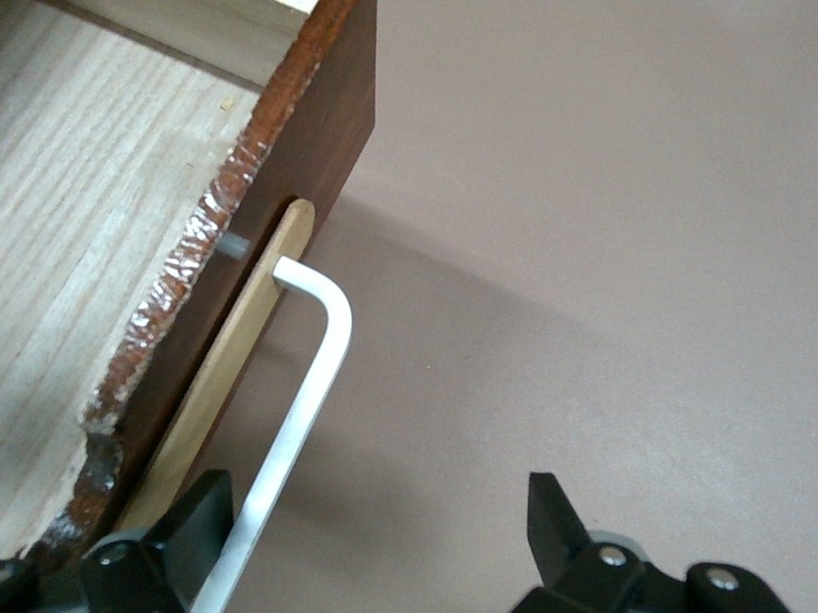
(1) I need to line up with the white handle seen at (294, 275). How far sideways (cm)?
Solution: left by 2.6
